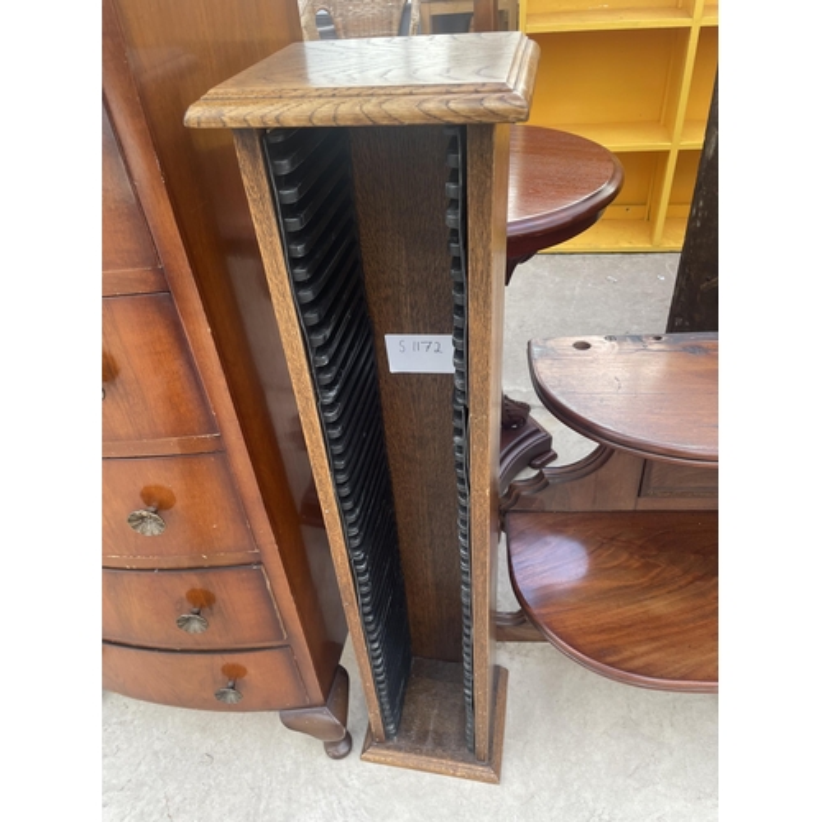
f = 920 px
**Question:** Where along the depth axis is the drawer front at <204, 678>, counting from the camera? Report lengths in meters. Return JSON.
**Answer:** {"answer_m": 1.46}

**Question:** Ranking the oak cd storage tower at <416, 277> and the wooden plinth base by distance from the camera, which comes out farther? Return JSON.
**Answer:** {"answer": "wooden plinth base"}

**Question:** I need to know which of pixel <474, 355> and pixel <576, 354> is farther from the camera. Return JSON.
**Answer:** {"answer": "pixel <576, 354>"}

**Question:** Pixel <117, 477> or pixel <377, 107>: which one is nearer the camera? Return JSON.
**Answer:** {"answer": "pixel <377, 107>"}

**Question:** What's the spatial distance between the oak cd storage tower at <416, 277> and the wooden plinth base at <441, 725>? Report lengths in meters. Return JSON.
**Answer:** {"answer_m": 0.81}

**Question:** Distance, the drawer front at <204, 678> to pixel <377, 107>? Report lengths in meters. Return JSON.
**Answer:** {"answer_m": 0.97}

